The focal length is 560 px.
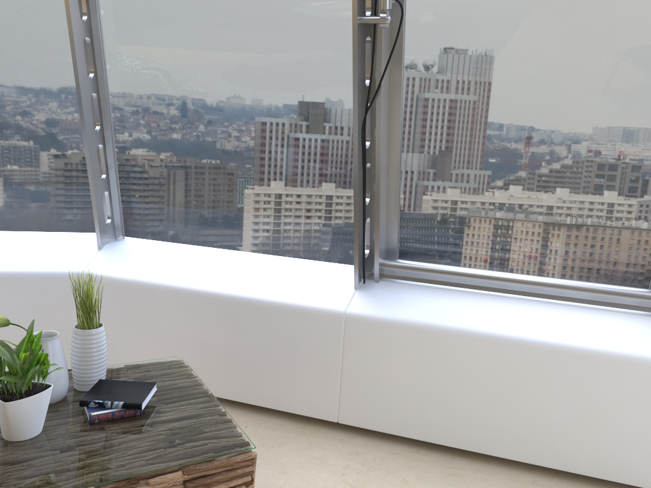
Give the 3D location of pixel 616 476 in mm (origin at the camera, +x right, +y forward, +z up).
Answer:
(1261, 2445, -1008)

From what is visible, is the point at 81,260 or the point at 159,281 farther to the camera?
the point at 81,260

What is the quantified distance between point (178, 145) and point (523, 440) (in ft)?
7.81

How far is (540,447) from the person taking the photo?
2.53 meters

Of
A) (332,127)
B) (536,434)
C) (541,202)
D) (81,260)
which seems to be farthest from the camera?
(81,260)

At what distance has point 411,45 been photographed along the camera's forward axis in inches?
103

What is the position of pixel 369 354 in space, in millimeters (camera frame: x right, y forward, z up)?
(210, 2717, -535)

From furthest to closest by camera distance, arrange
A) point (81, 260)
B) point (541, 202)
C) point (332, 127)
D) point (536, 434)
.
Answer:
1. point (81, 260)
2. point (332, 127)
3. point (541, 202)
4. point (536, 434)

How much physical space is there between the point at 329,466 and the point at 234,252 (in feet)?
4.72

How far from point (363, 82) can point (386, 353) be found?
4.14ft

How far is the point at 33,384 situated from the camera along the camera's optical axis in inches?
74.7

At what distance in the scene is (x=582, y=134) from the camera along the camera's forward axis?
2550mm

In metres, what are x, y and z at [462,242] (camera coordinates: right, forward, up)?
(0.72, 2.95, 0.01)

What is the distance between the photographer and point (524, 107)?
102 inches

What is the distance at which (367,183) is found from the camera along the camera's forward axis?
2.89 metres

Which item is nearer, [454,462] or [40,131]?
[454,462]

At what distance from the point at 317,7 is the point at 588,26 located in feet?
3.95

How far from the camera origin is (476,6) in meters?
2.47

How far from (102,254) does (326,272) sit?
1365mm

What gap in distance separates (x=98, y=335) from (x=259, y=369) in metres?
0.96

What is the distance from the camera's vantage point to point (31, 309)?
3.15m

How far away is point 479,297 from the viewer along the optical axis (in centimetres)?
279

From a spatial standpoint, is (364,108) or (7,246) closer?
(364,108)
